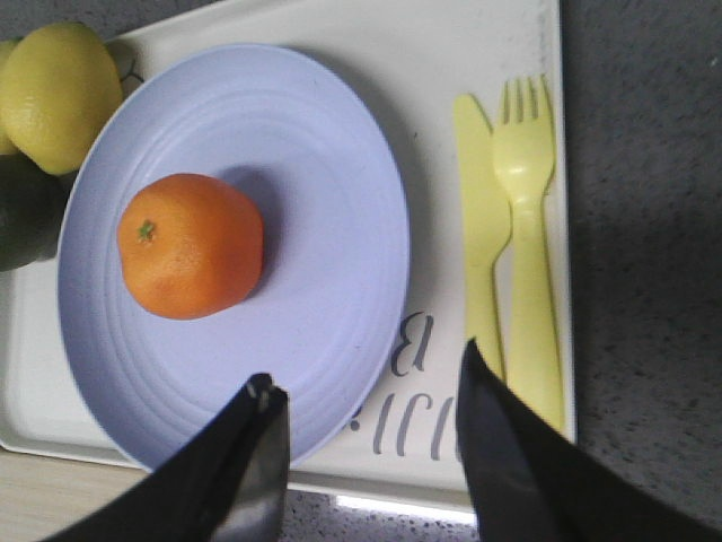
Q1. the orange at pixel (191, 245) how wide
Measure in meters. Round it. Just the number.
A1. 0.07

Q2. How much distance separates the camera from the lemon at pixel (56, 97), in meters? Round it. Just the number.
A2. 0.31

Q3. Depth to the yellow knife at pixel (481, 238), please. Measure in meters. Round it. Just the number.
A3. 0.25

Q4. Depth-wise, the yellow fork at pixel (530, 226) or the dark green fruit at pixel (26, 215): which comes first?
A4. yellow fork

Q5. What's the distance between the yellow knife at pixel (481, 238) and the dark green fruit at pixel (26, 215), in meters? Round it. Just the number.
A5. 0.27

